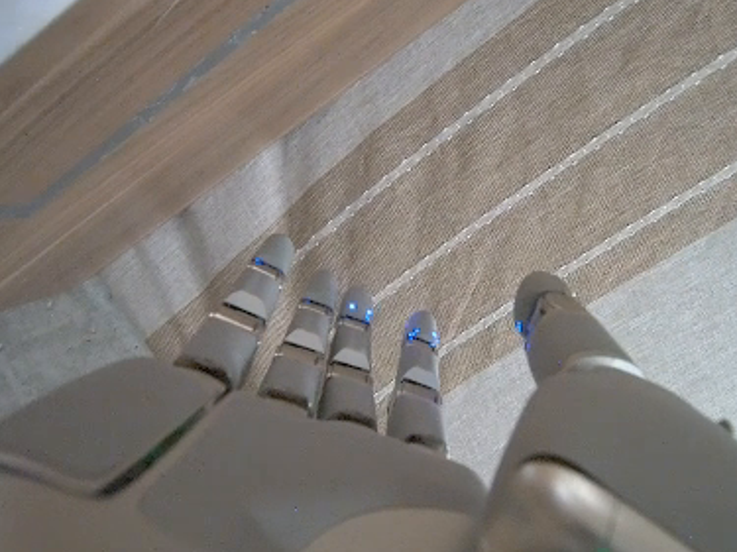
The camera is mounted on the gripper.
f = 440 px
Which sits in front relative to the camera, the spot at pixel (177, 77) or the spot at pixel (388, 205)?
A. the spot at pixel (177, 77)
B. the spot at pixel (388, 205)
A
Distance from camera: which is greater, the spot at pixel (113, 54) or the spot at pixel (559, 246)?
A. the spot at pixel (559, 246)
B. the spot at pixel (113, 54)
A
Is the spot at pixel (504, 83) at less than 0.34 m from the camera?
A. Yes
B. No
B
